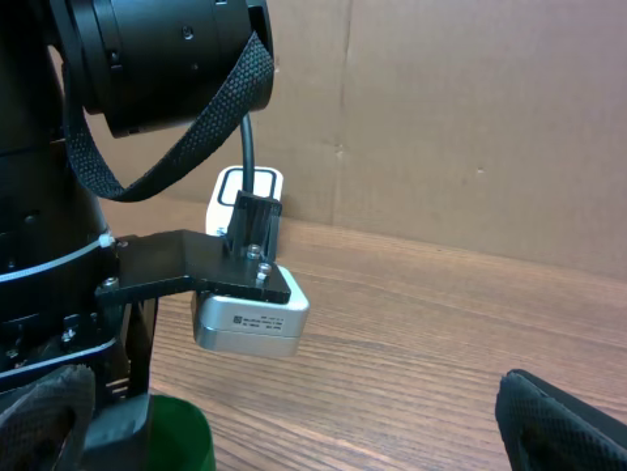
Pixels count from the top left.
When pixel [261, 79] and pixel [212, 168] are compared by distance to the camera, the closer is pixel [261, 79].
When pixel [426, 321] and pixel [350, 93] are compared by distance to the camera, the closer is pixel [426, 321].
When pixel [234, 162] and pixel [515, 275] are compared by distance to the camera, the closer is pixel [515, 275].
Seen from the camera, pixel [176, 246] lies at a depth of 7.0 inches.
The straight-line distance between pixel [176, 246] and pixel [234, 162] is 20.4 inches.
